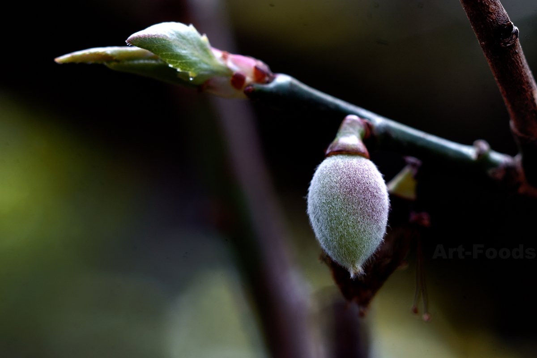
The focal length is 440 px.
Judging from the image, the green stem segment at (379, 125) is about 3 cm long.
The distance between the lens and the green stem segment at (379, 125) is 5 cm.
